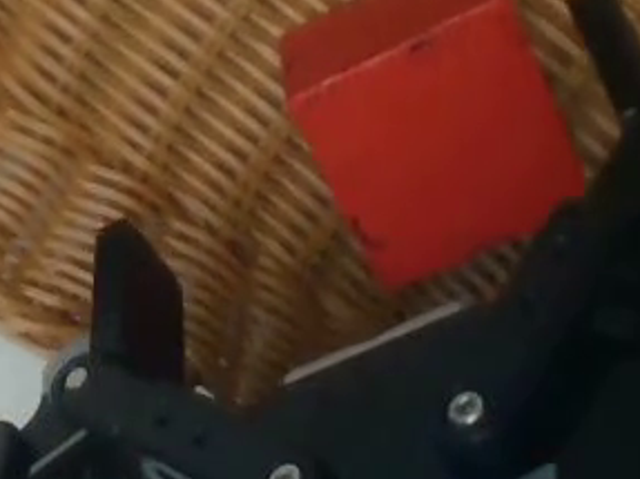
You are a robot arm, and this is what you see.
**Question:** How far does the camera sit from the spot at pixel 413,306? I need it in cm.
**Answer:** About 35.2 cm.

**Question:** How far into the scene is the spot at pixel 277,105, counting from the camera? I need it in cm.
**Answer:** About 33.5 cm.

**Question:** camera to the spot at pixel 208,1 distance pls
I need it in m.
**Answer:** About 0.324 m.

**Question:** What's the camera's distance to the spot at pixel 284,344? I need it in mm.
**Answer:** About 341 mm.

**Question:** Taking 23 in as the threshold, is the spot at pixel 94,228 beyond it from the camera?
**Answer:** No.

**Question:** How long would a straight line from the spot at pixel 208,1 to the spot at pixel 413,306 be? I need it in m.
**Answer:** About 0.093 m.

